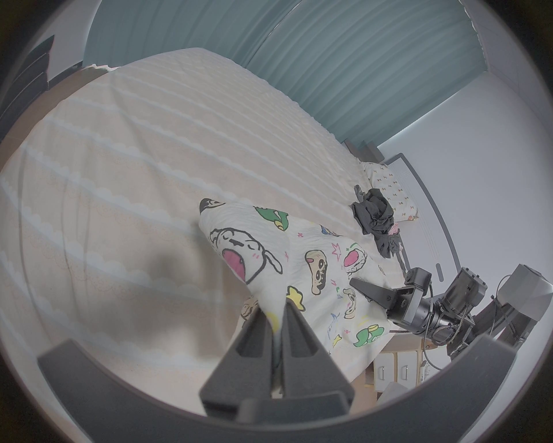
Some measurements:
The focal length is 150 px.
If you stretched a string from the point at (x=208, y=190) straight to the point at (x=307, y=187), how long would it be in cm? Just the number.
27.6

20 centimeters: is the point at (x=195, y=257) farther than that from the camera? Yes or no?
no

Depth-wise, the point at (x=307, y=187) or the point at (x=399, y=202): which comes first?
point at (x=307, y=187)

